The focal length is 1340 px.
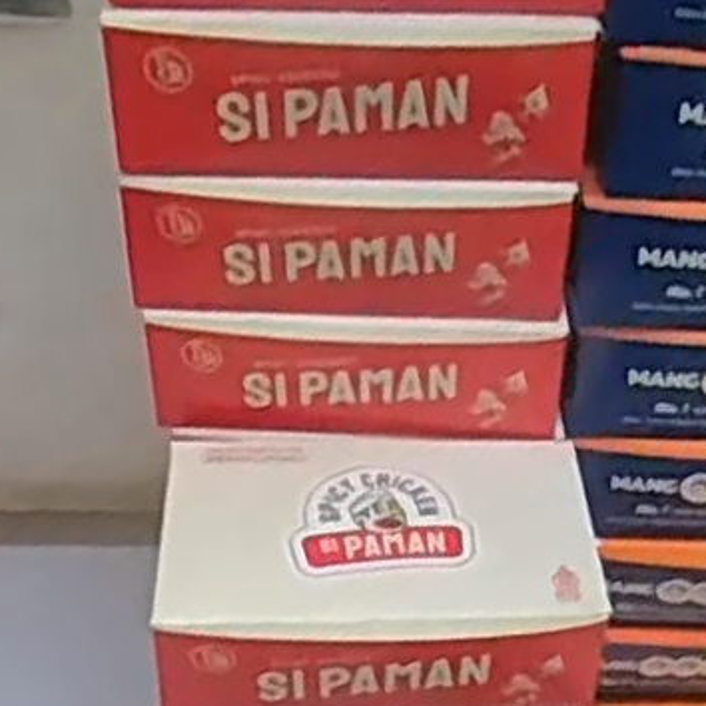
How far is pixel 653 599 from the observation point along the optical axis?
65.9 cm

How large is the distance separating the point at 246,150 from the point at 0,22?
0.399 meters

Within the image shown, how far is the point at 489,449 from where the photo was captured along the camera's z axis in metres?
0.585

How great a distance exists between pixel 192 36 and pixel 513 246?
14.6cm

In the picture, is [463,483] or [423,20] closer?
[423,20]

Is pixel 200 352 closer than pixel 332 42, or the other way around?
pixel 332 42

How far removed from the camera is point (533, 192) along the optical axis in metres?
0.527

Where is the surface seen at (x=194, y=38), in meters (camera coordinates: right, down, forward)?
(-0.054, -0.109, 0.491)

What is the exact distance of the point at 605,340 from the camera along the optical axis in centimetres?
57.5

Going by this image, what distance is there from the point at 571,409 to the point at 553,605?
0.369 feet

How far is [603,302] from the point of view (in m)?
0.566

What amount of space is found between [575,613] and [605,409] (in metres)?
0.115

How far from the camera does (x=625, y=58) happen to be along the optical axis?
0.506m

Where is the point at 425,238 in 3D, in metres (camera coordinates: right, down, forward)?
(0.030, -0.045, 0.538)

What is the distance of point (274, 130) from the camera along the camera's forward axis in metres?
0.513

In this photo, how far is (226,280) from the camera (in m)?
0.552

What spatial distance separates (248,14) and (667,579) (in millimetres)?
343

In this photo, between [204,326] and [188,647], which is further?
[204,326]

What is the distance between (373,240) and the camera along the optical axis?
21.25 inches

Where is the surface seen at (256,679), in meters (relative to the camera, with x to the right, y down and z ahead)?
(-0.038, 0.128, 0.522)

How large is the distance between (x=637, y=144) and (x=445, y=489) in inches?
6.38
